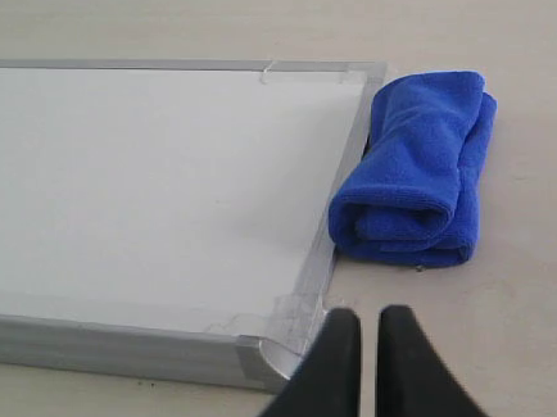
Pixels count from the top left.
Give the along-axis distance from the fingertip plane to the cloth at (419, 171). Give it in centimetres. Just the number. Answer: 21.8
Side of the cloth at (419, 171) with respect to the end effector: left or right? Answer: right
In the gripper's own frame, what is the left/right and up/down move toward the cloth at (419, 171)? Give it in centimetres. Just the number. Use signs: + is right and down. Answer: [2.8, 4.0]
